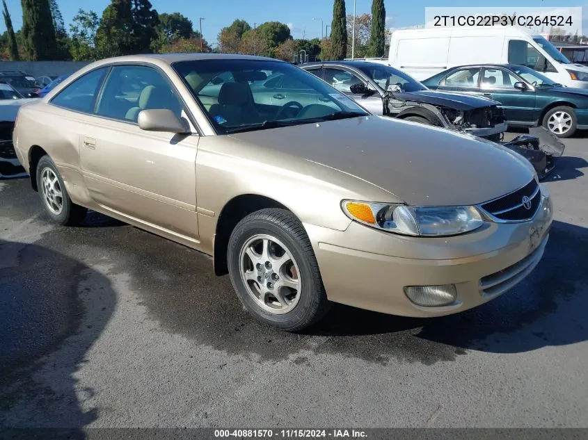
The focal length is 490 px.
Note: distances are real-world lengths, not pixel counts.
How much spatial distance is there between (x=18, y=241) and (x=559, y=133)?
381 inches

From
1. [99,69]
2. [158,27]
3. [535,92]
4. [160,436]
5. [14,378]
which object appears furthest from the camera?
[158,27]

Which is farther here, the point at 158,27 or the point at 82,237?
the point at 158,27

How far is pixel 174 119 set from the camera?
3.14 m

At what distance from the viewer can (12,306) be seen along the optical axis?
328 cm

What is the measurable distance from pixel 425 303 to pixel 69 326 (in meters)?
2.15

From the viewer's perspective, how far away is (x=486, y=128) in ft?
23.1

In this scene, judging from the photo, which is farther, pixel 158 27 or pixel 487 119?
pixel 158 27

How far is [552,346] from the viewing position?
2.77 m

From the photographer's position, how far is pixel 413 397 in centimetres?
236

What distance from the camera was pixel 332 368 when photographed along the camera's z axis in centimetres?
260

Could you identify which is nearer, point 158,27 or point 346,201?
point 346,201

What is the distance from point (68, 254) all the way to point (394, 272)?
9.81 feet

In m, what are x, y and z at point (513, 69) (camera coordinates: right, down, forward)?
(4.63, -3.19, 10.29)

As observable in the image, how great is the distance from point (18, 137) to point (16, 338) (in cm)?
288

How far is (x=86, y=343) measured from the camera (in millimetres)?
2859

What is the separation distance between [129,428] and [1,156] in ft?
18.9

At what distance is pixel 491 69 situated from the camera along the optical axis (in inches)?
403

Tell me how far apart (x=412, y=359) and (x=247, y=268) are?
1100mm

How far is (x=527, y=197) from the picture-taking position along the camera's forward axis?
9.20ft

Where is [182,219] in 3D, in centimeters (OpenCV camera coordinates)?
(-75, 0, 330)

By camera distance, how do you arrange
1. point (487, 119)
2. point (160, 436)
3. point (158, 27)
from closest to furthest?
point (160, 436), point (487, 119), point (158, 27)

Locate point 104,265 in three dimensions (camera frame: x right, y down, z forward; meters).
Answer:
(-1.54, 0.37, 3.95)
